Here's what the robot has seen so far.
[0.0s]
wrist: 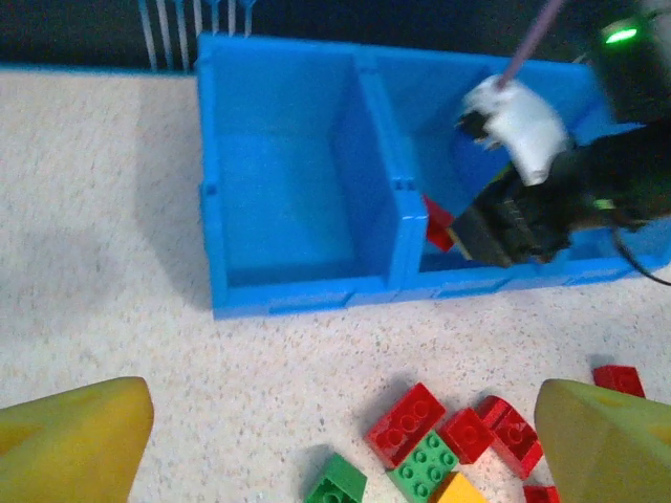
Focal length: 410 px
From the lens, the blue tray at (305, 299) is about 0.325 metres away.
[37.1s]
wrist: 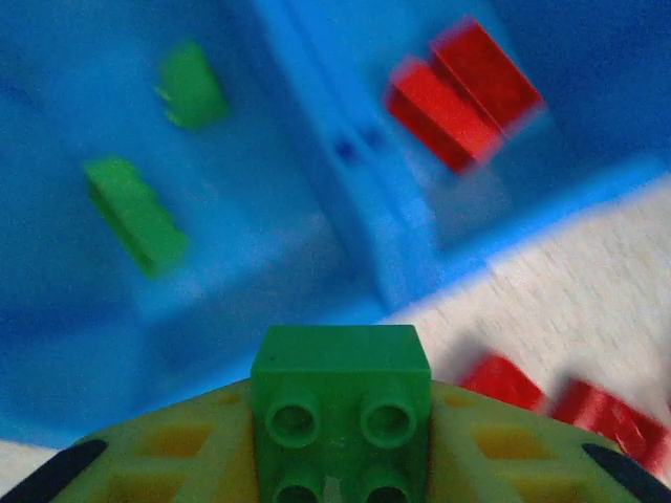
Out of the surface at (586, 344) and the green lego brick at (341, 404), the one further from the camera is the surface at (586, 344).
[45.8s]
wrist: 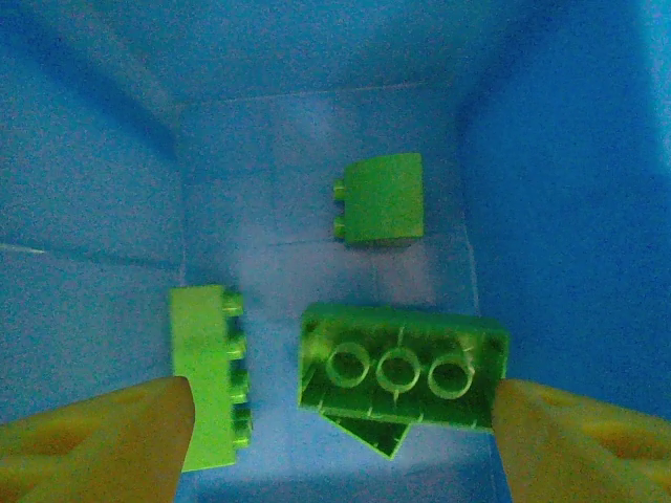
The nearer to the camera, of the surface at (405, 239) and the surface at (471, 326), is the surface at (471, 326).
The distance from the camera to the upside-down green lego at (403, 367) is 0.130 metres.
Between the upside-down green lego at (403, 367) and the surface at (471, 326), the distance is 0.025 metres.
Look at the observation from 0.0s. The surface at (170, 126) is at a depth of 0.444 metres.
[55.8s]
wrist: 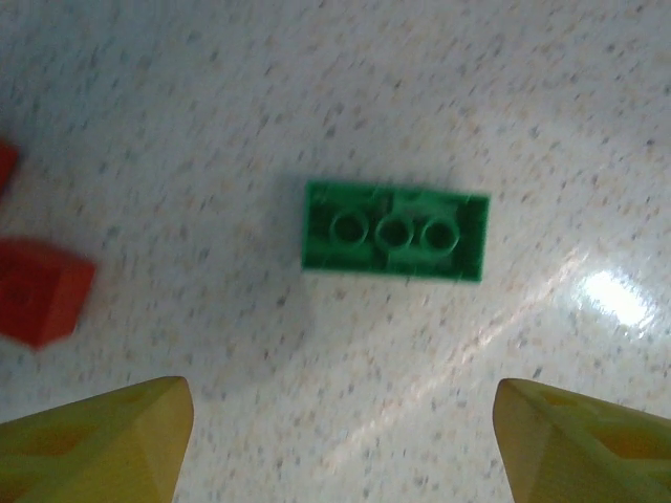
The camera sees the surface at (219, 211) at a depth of 0.165 metres.
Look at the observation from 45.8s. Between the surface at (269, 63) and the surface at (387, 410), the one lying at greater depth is the surface at (269, 63).
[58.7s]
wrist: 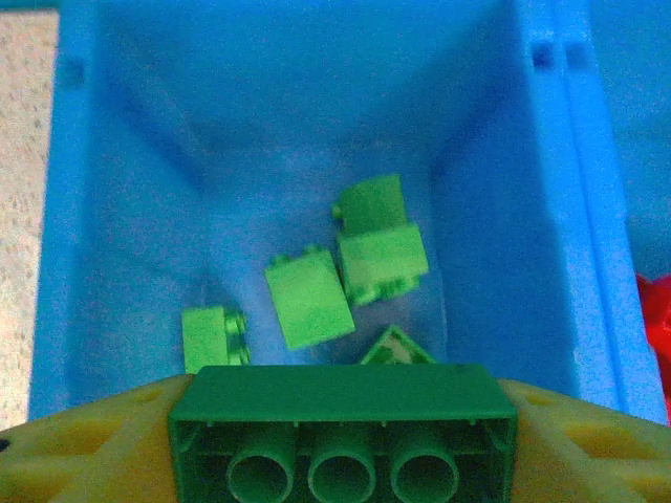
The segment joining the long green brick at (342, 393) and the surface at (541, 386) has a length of 0.080 metres.
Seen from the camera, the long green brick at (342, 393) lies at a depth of 0.075 metres.
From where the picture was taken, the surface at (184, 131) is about 0.197 metres away.
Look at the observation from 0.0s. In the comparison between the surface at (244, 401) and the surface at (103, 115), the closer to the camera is the surface at (244, 401).
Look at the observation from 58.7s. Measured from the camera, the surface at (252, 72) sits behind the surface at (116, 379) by 0.033 metres.
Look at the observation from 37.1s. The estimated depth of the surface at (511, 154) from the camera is 0.249 metres.
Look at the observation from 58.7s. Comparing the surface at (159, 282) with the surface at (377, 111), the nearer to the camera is the surface at (159, 282).
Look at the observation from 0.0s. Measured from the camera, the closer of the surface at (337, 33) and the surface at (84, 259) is the surface at (84, 259).
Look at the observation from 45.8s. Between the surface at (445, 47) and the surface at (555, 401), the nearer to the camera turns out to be the surface at (555, 401).
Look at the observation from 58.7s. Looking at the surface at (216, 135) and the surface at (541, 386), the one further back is the surface at (216, 135).
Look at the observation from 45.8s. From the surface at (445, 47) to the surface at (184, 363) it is 0.150 metres.
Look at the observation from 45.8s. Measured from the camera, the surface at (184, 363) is 0.145 metres away.
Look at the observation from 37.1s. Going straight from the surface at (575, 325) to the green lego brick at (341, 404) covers 0.226 metres.
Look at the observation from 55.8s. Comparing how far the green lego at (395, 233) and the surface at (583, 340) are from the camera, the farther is the surface at (583, 340).
